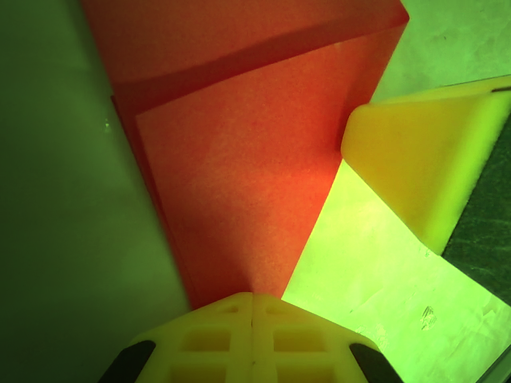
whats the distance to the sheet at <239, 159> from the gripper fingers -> About 4.5 cm
